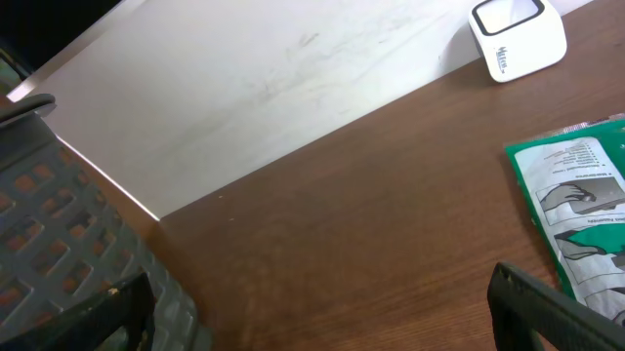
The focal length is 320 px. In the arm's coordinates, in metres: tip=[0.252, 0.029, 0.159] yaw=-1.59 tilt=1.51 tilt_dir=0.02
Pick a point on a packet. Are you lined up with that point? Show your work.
Packet: pixel (569, 164)
Spot straight below the gripper: below the picture
Error right in the picture ≈ 0.164 m
Error up in the picture ≈ 0.168 m
Picture right, in the arm's axes = (cos(yaw), sin(yaw)) = (cos(-1.59), sin(-1.59)) = (-0.019, -1.000)
Picture up, in the arm's axes = (-sin(yaw), cos(yaw)) = (1.000, -0.019)
Move = error right × picture right + error up × picture up = 0.164 × (-0.019, -1.000) + 0.168 × (1.000, -0.019) = (0.165, -0.167) m
Goal = tip + move = (0.252, 0.029) + (0.165, -0.167) = (0.417, -0.138) m
Length of the move = √(0.165² + (-0.167)²) = 0.235 m
Lined up (within 0.02 m)? 0.235 ≥ 0.02, so no
